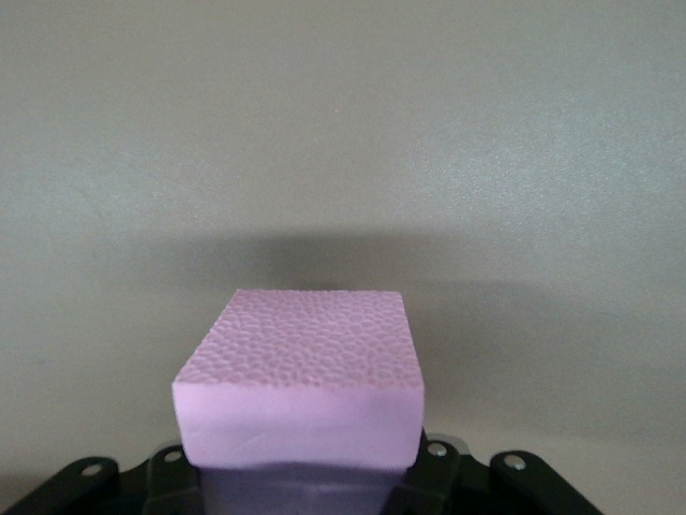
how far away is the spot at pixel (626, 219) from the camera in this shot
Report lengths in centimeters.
19.7 cm or so.
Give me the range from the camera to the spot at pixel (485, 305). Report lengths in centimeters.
Roughly 21.4 cm.
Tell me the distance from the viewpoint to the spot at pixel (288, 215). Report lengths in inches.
Somewhere near 9.1 in.
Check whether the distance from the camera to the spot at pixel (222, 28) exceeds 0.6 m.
Nope.
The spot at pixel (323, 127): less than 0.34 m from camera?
Yep.
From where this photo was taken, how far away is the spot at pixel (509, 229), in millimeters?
It's 208 mm away.
